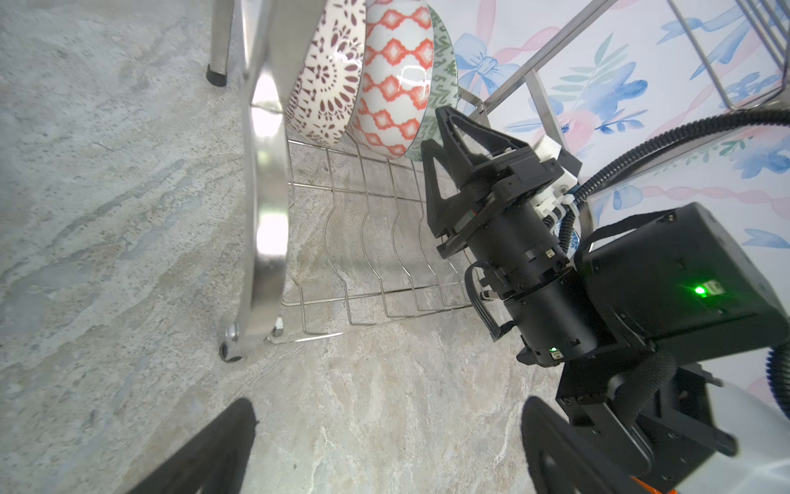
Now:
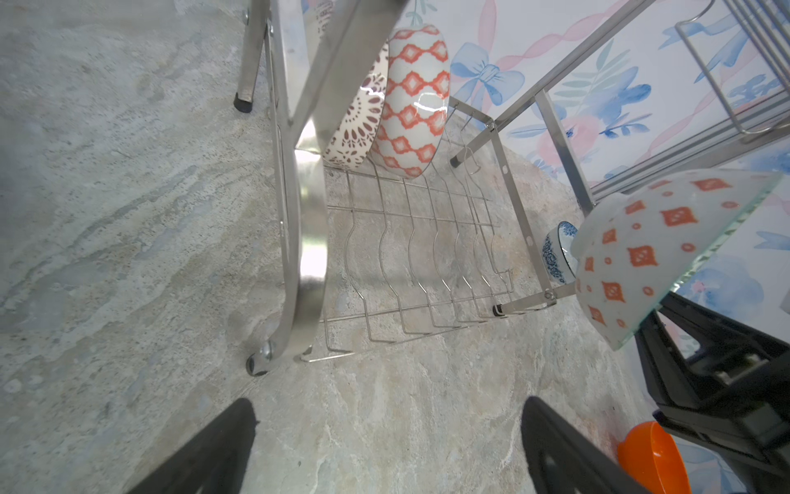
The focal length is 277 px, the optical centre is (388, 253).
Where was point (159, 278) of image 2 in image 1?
[145, 279]
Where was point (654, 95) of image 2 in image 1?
[650, 91]
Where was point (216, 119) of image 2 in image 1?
[204, 110]
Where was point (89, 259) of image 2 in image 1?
[70, 259]
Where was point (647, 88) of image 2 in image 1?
[643, 84]
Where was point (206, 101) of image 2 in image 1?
[194, 91]
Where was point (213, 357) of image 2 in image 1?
[205, 360]
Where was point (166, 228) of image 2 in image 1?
[152, 226]
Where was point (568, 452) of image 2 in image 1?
on the gripper
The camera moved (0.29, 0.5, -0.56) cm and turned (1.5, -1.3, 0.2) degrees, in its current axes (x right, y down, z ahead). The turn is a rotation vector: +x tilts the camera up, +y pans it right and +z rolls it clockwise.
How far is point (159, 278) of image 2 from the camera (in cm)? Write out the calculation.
Match in image 1: (145, 279)
Lens distortion: small
With the camera's turn undone = (145, 279) rotated by (-1.5, 1.3, -0.2) degrees = (155, 287)
Shift in y = 287 − 278 = 9 px, too small to triangulate
Depth ≈ 19.1 cm
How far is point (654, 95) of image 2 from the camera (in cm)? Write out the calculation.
Match in image 1: (650, 91)
Lens distortion: small, but non-square pixels can throw off triangulation
Depth ≈ 52.3 cm
